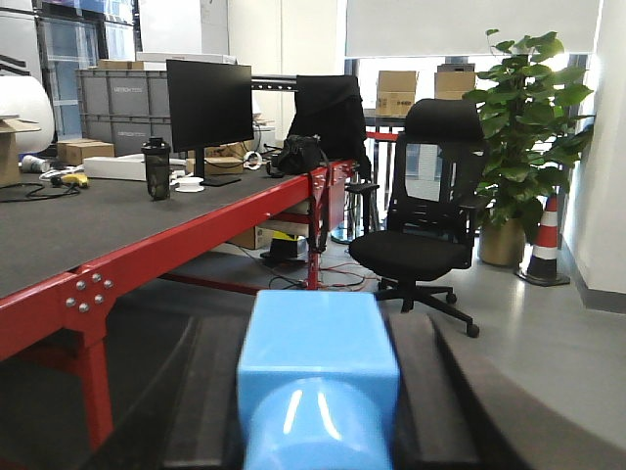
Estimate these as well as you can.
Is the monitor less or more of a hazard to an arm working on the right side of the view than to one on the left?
less
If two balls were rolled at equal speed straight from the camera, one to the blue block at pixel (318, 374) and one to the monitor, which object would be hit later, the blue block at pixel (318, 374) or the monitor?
the monitor
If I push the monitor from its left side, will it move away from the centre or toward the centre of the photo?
toward the centre
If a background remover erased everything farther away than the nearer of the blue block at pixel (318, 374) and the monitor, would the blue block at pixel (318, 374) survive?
yes
